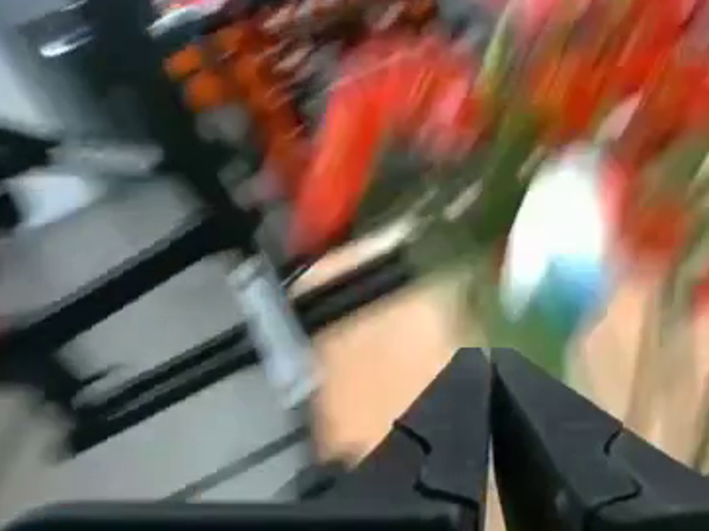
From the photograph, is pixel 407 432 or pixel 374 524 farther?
pixel 407 432

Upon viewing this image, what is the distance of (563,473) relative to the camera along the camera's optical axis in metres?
0.062

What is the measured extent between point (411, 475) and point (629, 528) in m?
0.022

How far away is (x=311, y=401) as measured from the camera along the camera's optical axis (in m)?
0.593

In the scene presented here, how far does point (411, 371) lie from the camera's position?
0.565 metres

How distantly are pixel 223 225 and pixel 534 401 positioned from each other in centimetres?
58.9

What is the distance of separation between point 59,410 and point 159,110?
12.76 inches

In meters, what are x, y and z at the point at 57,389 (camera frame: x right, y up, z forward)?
(-0.297, -0.125, 0.674)

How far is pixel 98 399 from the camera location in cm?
70.7

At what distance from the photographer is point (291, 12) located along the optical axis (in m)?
2.157

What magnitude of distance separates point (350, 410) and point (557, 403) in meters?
0.488

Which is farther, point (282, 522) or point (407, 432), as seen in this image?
point (407, 432)

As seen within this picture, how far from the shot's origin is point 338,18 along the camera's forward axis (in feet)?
7.091

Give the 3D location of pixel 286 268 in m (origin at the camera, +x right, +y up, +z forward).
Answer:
(-0.070, -0.003, 0.690)

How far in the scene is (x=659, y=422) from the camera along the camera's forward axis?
39.5 cm

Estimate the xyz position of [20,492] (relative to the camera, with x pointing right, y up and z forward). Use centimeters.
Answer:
(-116.8, -80.4, 236.7)

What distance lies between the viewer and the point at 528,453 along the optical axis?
74 mm

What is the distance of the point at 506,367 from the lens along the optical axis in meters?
0.091

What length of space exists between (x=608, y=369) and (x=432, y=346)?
6.86 inches

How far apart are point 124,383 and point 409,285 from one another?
33.3 centimetres
